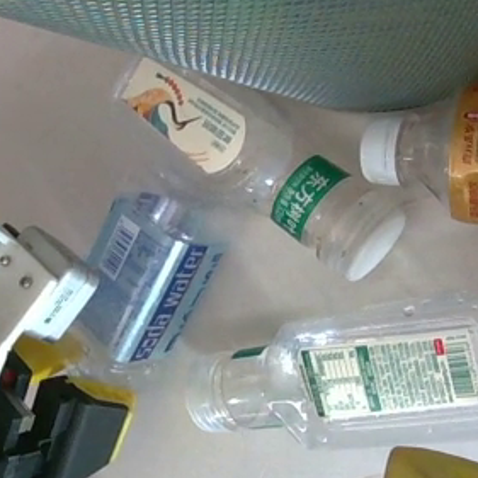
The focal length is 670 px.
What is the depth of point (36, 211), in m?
0.48
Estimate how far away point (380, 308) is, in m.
0.27
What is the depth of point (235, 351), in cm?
33.9
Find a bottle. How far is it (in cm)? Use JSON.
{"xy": [448, 366], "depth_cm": 24.7}
